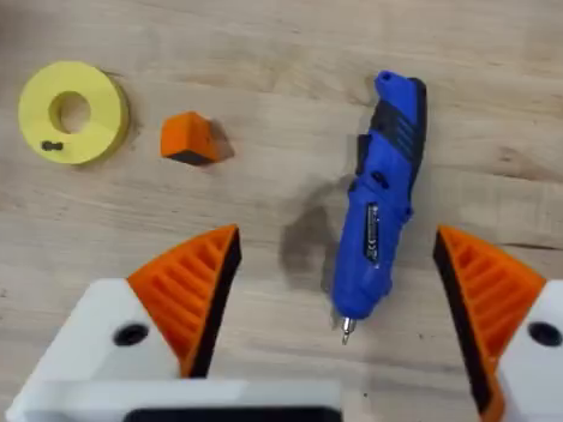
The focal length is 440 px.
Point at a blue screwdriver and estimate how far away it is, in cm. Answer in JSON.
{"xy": [381, 216], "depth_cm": 35.1}
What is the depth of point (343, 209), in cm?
39.3
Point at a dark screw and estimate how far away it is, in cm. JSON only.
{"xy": [51, 146], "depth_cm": 36.8}
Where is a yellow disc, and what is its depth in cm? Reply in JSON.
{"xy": [72, 113], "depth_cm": 39.2}
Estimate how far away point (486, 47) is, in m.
0.391
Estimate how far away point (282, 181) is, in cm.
39.3
